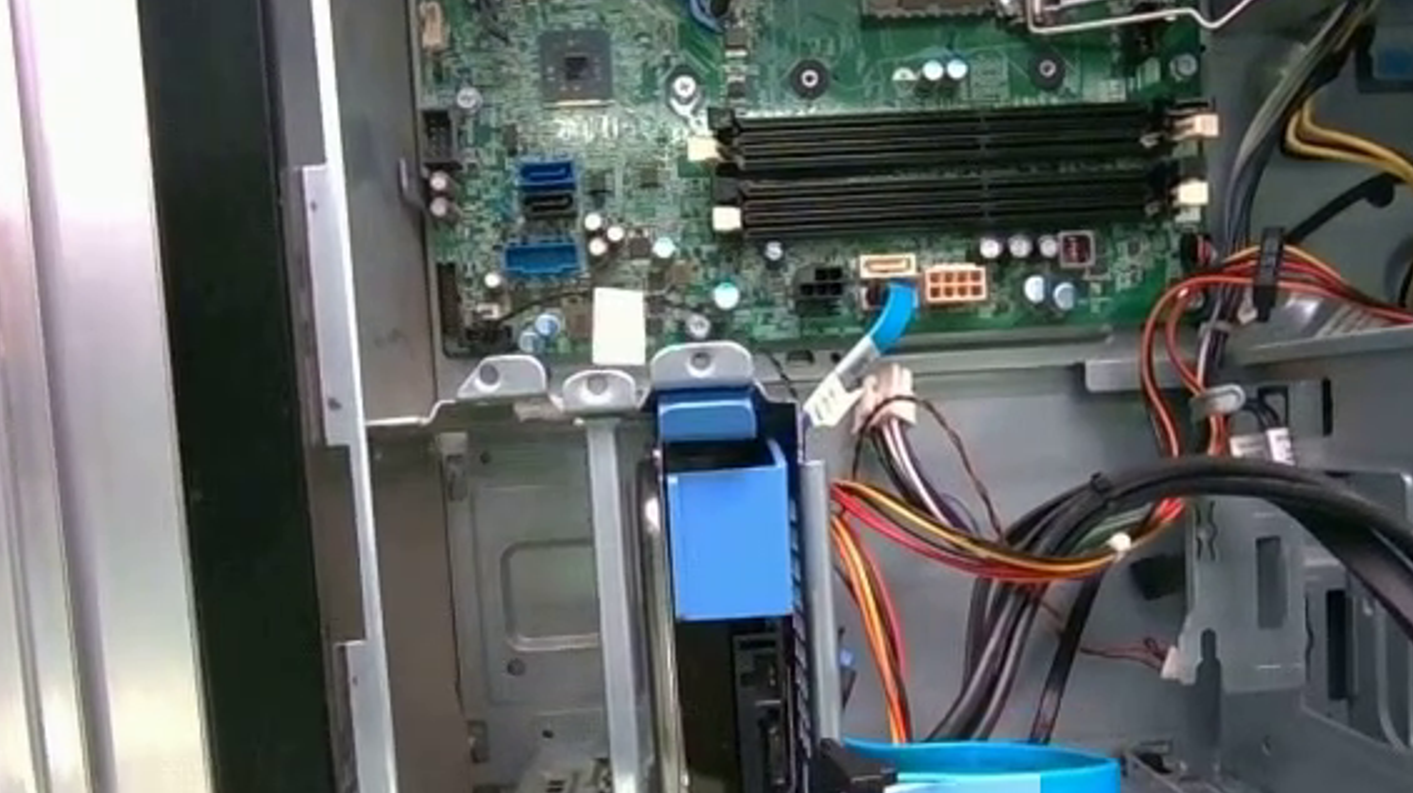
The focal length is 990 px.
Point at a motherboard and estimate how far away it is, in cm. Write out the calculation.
Location: (739, 101)
Edge pixels: (421, 117), (1204, 117)
Size in pixels = 1204 − 421 = 783 px
Physical size ≈ 24.1 cm
Distance = focal length × physical size ÷ size in pixels = 990 × 24.1 ÷ 783 = 30.5 cm
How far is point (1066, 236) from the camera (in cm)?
31.4
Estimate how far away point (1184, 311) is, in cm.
32.3
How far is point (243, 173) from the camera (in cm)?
15.4
